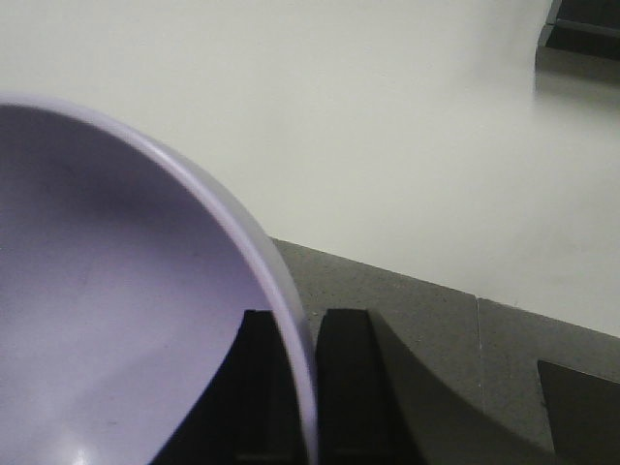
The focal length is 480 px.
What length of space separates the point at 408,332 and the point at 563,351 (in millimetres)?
182

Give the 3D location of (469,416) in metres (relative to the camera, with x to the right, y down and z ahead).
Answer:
(0.024, 0.030, 0.074)

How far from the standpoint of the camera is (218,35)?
23.87 inches

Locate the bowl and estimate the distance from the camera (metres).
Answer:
[108, 310], 0.163 metres

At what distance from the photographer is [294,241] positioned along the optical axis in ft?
2.249

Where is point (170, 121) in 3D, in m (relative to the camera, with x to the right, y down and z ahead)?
(-0.196, -0.131, 0.670)

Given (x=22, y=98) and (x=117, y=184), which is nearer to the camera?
(x=22, y=98)

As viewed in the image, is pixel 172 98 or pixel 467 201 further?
pixel 172 98

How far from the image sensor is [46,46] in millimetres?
681

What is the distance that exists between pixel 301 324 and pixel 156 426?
0.094 metres

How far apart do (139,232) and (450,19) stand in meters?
0.482

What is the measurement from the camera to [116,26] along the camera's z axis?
641 mm

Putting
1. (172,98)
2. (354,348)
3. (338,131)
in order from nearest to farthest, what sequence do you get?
(354,348), (338,131), (172,98)

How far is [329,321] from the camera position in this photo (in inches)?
4.40

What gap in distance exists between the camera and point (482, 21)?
52.1cm

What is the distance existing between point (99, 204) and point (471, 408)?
0.390 ft

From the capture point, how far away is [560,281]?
0.600m

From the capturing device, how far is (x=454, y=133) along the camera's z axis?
1.869 feet
